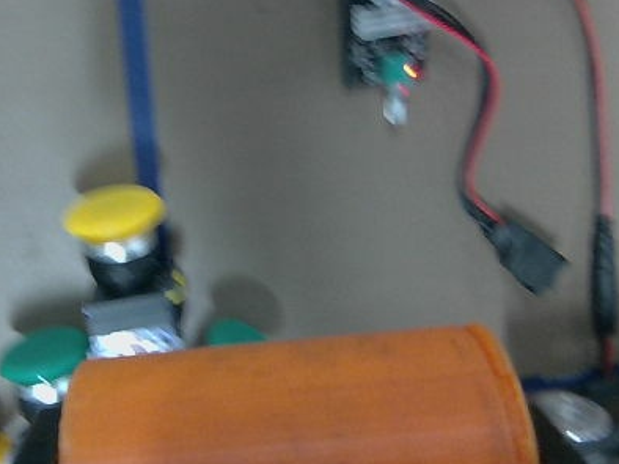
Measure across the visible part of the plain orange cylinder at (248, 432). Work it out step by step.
Actual size ≈ 7.3 cm
Opposite edges: (60, 432), (531, 432)
Size in the image = 531 - 60 = 471 px
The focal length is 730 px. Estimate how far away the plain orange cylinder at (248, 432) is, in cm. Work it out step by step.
Distance from the camera = focal length · actual size / size in the image = 730 · 7.3 / 471 = 11.3 cm
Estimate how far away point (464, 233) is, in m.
0.329
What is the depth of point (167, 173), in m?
0.308
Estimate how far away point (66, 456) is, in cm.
11.1
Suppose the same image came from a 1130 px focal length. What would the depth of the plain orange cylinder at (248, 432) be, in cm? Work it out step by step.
Distance from the camera = focal length · actual size / size in the image = 1130 · 7.3 / 471 = 17.5 cm
